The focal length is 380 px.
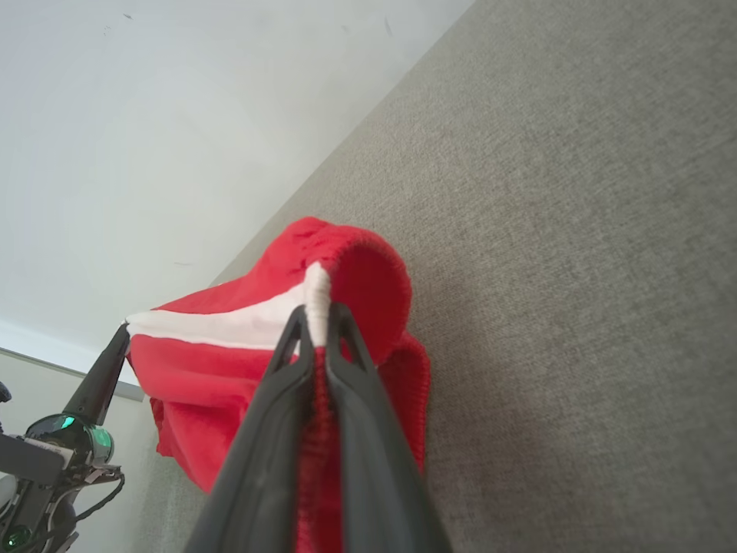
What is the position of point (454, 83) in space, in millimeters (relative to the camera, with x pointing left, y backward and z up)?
(-46, -217, 104)

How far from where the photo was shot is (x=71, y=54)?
432 mm

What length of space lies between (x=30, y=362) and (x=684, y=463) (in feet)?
4.036

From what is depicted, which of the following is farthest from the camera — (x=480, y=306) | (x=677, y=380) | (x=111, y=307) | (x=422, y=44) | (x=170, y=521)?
(x=111, y=307)

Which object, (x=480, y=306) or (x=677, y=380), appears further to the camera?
(x=480, y=306)

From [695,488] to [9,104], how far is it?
730 mm

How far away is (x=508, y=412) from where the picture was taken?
0.399ft

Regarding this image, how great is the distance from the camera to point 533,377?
12.0 cm

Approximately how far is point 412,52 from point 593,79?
35.7 cm

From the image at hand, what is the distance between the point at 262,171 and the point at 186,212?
16.3 centimetres

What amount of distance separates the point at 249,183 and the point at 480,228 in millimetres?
494

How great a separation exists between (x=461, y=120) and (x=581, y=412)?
0.477 feet

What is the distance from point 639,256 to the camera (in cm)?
11.1

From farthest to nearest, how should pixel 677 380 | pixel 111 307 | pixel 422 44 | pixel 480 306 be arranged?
pixel 111 307 → pixel 422 44 → pixel 480 306 → pixel 677 380

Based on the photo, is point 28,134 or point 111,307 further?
point 111,307

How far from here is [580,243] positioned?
125 mm

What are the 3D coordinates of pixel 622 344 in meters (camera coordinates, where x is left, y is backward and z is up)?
(-0.069, -0.106, -0.019)

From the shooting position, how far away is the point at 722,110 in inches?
4.29

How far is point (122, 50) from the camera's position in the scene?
43.2 centimetres

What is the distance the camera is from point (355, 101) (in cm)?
49.1

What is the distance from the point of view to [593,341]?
11.1cm

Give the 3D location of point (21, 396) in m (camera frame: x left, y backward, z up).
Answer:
(0.865, -0.827, -0.296)

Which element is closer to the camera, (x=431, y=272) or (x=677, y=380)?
(x=677, y=380)
